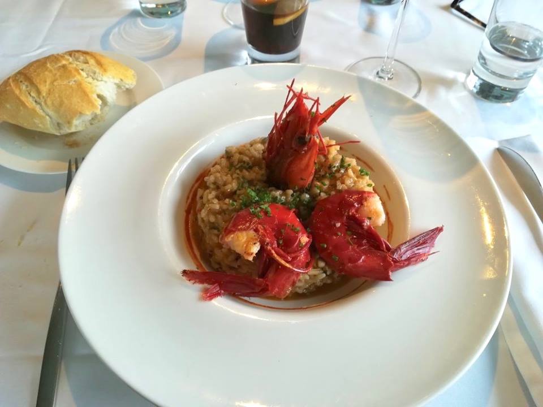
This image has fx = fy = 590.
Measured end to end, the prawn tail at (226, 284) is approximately 52mm.
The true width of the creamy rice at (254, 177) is 123mm.
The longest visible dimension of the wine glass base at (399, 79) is 67mm.
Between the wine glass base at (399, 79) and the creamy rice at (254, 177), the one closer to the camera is the creamy rice.
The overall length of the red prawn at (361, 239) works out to 78mm.
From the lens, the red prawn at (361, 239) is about 384mm away.
